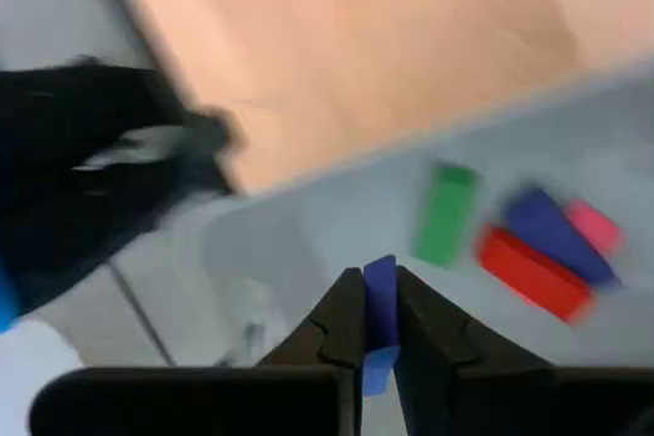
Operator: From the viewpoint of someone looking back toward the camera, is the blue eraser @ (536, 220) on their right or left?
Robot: Left
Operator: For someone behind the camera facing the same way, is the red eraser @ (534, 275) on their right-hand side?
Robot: Yes
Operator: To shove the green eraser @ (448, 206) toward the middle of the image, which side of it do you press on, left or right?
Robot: Right
